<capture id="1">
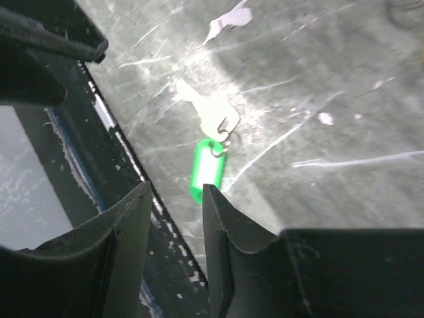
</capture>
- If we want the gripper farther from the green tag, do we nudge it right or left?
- Left
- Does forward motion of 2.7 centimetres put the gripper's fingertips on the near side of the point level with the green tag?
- Yes
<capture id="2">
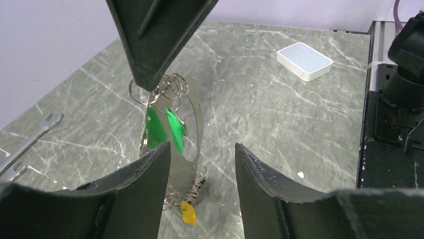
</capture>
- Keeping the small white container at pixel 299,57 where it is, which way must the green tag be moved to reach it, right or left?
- Right
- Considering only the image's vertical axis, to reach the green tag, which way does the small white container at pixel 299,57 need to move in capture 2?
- Down
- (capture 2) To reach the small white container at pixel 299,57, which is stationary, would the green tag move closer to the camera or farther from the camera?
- Farther
